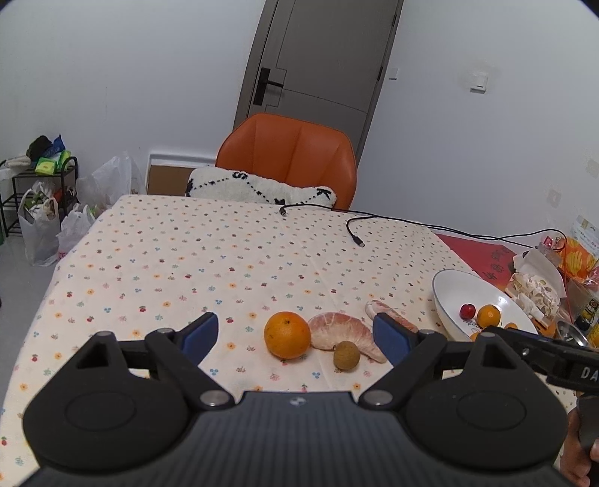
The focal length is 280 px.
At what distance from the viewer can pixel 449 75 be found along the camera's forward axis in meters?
1.04

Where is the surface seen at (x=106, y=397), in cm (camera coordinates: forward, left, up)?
(5.0, 4.7, -3.6)

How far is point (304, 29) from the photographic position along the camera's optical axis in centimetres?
127.3

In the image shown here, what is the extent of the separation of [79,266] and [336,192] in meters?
0.77

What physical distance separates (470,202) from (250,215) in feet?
3.23

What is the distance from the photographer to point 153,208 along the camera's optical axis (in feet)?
1.38

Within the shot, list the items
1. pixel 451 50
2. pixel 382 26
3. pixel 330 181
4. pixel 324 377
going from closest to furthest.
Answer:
pixel 324 377 → pixel 330 181 → pixel 451 50 → pixel 382 26

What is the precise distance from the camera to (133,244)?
323 mm

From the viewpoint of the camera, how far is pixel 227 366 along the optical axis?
8.47 inches

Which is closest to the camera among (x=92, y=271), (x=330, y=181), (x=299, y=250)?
(x=92, y=271)

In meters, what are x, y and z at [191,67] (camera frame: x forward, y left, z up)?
(1.244, 0.604, 1.033)

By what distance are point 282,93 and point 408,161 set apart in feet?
2.72

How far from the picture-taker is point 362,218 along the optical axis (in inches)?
24.09

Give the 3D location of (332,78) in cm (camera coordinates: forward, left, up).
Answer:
(149.3, -21.0, 106.8)

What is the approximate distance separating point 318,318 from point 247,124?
2.673 feet

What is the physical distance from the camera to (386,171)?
155.7 cm

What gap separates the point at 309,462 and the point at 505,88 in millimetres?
1324

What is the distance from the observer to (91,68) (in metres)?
1.01

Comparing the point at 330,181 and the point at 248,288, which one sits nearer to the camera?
the point at 248,288

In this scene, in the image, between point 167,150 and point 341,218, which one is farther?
point 167,150

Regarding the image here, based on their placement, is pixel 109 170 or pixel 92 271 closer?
pixel 92 271

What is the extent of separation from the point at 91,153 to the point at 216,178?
1.18 metres

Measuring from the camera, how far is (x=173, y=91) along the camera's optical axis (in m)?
1.29
